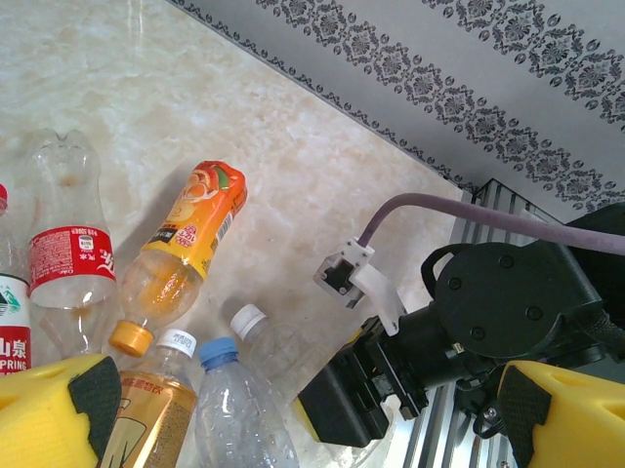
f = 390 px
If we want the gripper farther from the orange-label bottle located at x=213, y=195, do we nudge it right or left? Right.
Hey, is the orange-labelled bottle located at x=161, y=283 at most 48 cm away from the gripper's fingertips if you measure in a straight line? Yep.
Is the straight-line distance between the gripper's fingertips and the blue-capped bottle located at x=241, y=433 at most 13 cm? Nope.
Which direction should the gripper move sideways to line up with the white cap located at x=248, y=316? Left.
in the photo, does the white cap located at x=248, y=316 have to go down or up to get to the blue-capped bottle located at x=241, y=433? Down.
